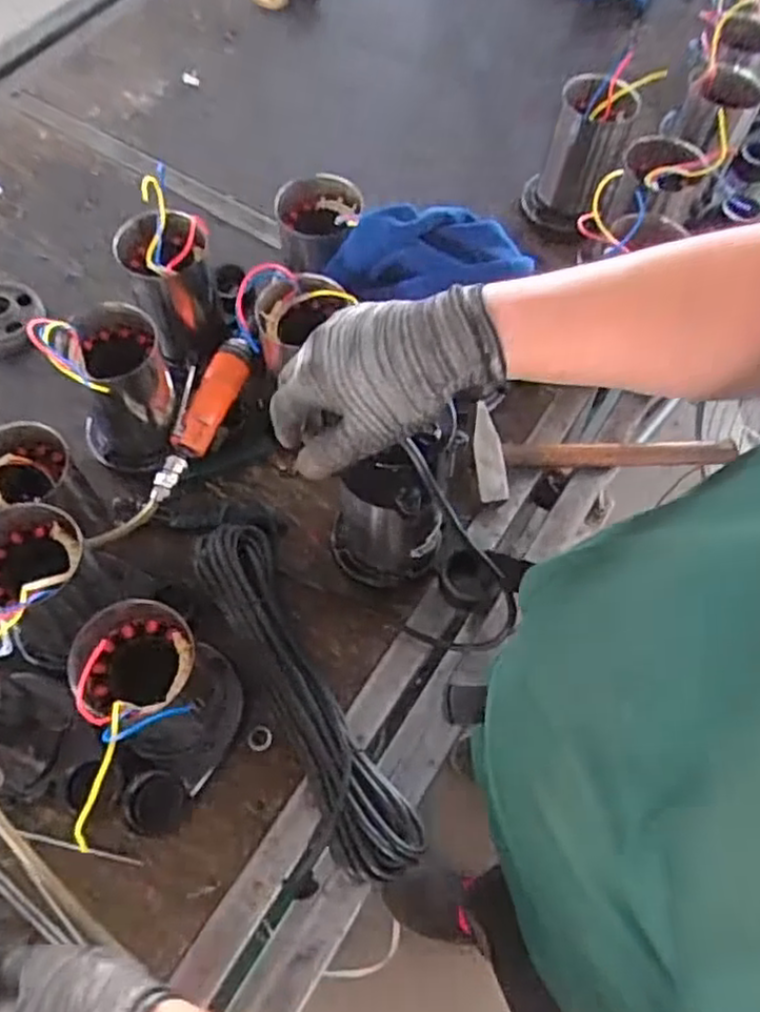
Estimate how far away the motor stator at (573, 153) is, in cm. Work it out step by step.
Endpoints: (609, 76), (548, 231)
Physical size ≈ 21.5 cm
Apparent size = √((609 − 548)² + (231 − 76)²) = 167 px
Focal length ≈ 740 px
Distance = focal length × physical size ÷ apparent size = 740 × 21.5 ÷ 167 = 95.3 cm
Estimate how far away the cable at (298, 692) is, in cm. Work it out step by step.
Endpoints: (221, 525), (395, 877)
Physical size ≈ 37.1 cm
Apparent size = √((395 − 221)² + (877 − 525)²) = 393 px
Distance = focal length × physical size ÷ apparent size = 740 × 37.1 ÷ 393 = 69.9 cm
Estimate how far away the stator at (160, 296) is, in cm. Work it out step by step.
Endpoints: (144, 211), (214, 349)
Physical size ≈ 17.1 cm
Apparent size = √((214 − 144)² + (349 − 211)²) = 155 px
Distance = focal length × physical size ÷ apparent size = 740 × 17.1 ÷ 155 = 81.6 cm
